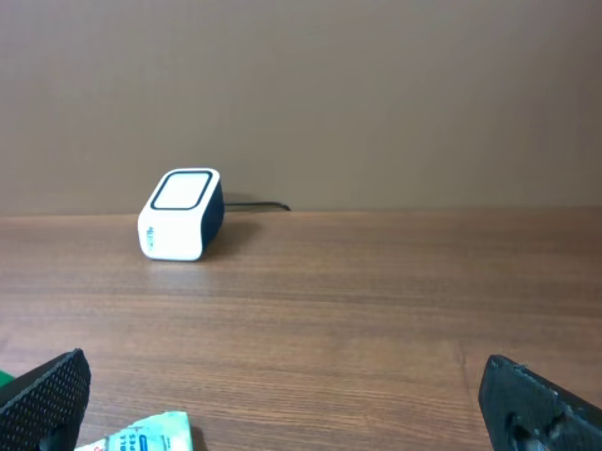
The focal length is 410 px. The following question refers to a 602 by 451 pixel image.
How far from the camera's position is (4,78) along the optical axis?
23.78 inches

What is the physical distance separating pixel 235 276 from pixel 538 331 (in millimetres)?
314

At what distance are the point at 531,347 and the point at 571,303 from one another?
8.4 cm

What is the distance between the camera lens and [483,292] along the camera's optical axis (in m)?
0.420

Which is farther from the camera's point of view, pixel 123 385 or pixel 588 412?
pixel 123 385

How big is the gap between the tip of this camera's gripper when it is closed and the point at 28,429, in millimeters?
51

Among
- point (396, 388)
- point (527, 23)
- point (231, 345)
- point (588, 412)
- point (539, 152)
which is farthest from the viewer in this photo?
point (539, 152)

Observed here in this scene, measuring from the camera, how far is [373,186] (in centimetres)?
61.2

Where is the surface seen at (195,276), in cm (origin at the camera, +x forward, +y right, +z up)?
(49.1, -12.9, -6.2)

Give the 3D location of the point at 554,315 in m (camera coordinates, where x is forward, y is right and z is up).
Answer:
(0.381, 0.233, -0.082)

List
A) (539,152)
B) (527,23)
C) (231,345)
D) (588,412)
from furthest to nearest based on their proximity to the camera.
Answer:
1. (539,152)
2. (527,23)
3. (231,345)
4. (588,412)

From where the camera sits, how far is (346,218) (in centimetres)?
60.4

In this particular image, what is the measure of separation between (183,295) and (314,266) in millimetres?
155

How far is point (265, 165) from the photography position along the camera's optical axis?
620 millimetres

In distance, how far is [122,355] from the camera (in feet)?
1.222

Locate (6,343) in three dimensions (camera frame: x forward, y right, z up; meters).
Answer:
(0.397, -0.298, -0.120)

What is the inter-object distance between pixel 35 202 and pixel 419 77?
67.0cm

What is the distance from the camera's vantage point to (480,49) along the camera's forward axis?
1.677 ft

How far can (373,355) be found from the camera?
35.2 cm

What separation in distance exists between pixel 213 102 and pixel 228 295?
0.293m

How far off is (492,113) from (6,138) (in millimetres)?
750

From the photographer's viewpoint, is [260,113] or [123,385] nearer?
[123,385]

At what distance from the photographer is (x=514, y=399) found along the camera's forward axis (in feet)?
0.271

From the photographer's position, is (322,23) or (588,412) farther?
(322,23)

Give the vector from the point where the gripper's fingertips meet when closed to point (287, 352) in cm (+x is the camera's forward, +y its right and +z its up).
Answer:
(26.6, -0.8, -7.9)

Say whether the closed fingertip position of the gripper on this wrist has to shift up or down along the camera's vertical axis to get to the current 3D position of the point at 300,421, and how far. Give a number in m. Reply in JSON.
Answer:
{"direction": "down", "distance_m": 0.108}

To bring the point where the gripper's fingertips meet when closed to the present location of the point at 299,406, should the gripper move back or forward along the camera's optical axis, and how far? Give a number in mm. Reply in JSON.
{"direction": "forward", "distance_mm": 214}
